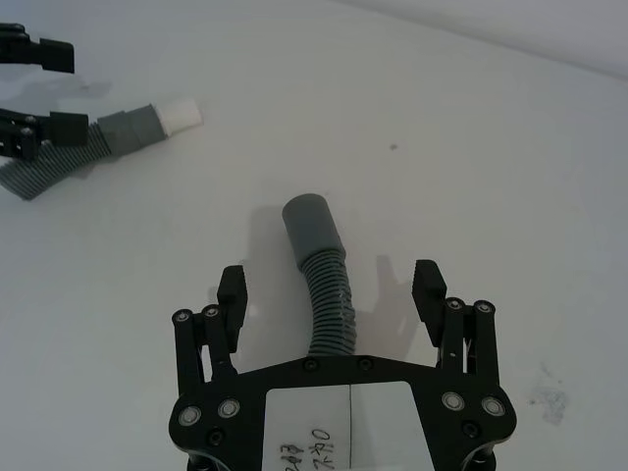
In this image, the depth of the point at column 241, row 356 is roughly 7.6 inches.
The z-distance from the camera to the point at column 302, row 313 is 8.0 inches.
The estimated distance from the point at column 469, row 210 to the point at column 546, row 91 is 4.9 inches.
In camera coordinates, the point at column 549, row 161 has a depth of 9.7 inches.
